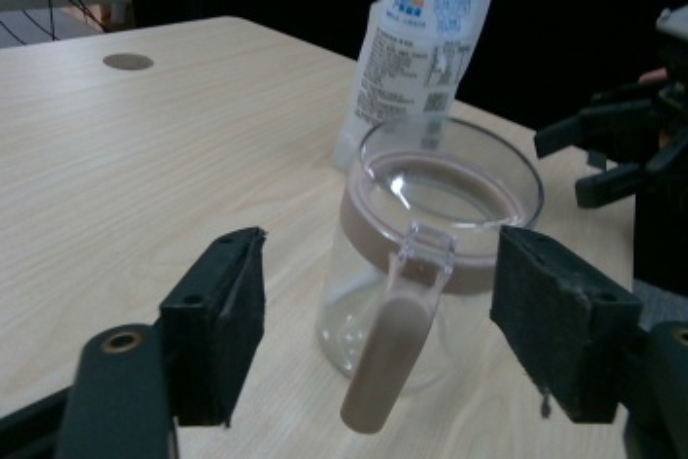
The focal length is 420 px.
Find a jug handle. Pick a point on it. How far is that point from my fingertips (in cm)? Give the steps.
Where the fingertips would meet: pixel (384, 254), depth: about 11.4 cm
Jug handle: pixel (397, 335), depth: about 13.7 cm
Ahead = object depth - fingertip depth = 13.7 - 11.4 = 2.3 cm
Right of the fingertips: about 0.6 cm
Down from the fingertips: about 2.8 cm
Distance = sqrt(ahead^2 + right^2 + down^2) = sqrt(2.3^2 + 0.6^2 + 2.8^2) = 3.7 cm
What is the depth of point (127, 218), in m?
0.266
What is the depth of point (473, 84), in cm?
97.3
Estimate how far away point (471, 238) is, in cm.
14.9
